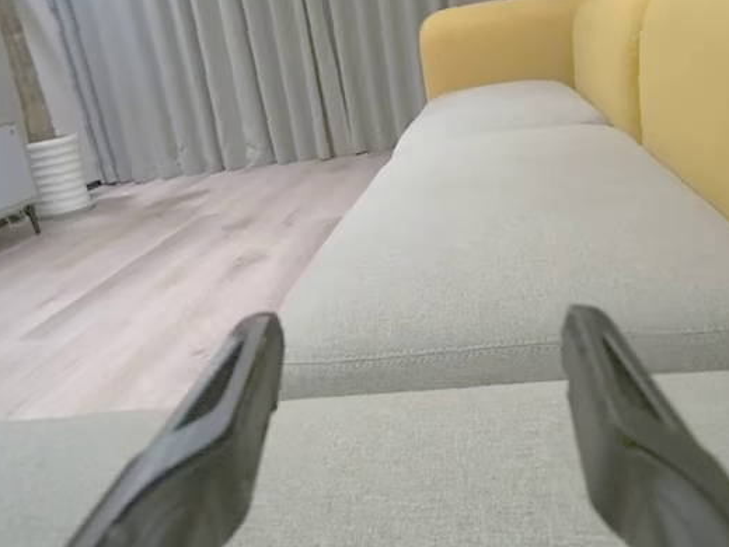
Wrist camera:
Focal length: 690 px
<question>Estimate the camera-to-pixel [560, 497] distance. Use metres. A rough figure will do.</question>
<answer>The camera is 0.3 m from pixel [560, 497].</answer>
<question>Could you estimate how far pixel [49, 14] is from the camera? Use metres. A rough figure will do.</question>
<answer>Close to 3.8 m.</answer>
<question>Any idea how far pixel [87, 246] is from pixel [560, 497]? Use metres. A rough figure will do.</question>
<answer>2.7 m</answer>
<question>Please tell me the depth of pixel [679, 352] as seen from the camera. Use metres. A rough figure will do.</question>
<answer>0.6 m.</answer>
